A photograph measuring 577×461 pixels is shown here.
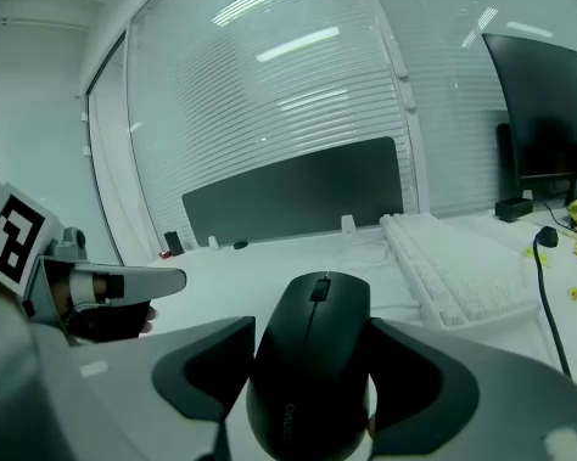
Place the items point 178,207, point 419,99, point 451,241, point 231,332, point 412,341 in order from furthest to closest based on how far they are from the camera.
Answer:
point 178,207 > point 419,99 > point 451,241 > point 231,332 > point 412,341

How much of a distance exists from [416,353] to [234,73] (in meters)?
0.795

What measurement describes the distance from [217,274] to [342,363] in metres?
0.468

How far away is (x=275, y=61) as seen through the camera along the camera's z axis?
46.3 cm

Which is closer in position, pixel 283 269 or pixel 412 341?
pixel 412 341

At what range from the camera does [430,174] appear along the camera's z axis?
406 millimetres

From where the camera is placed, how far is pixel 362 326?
0.314 feet

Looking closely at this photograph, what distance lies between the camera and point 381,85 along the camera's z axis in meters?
0.383

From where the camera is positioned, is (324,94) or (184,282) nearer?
(184,282)

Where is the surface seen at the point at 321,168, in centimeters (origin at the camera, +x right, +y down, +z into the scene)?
(9.0, -17.2, 48.4)

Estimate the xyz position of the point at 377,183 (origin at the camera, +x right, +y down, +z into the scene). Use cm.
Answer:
(23.4, -12.7, 44.0)

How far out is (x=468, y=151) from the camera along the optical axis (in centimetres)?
34.2

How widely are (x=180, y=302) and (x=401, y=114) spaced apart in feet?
2.363

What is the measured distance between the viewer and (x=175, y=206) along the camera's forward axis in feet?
2.678

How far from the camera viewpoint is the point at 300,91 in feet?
1.549

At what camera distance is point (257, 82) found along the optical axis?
506 millimetres

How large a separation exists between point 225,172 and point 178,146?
290 mm

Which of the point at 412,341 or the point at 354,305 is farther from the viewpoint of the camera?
the point at 354,305

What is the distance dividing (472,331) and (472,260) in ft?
0.392

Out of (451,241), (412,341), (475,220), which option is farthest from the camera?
(475,220)

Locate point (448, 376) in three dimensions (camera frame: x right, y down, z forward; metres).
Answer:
(0.050, 0.048, 0.036)

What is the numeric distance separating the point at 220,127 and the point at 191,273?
506 mm

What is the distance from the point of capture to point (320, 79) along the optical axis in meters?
0.438
